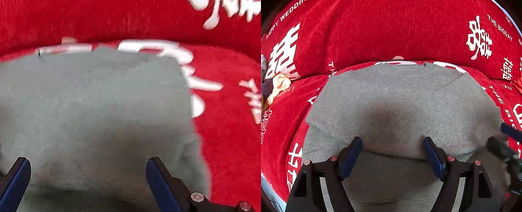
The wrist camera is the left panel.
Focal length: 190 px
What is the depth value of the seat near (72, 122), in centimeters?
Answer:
Roughly 20.0 centimeters.
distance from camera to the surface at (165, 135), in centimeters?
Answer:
Roughly 17.2 centimeters.
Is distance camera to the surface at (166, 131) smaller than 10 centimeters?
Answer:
No.
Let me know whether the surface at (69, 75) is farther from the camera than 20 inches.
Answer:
No.
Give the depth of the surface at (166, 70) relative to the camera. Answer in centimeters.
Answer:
Roughly 25.6 centimeters.
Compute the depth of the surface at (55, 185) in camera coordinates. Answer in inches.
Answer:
Roughly 5.7 inches.
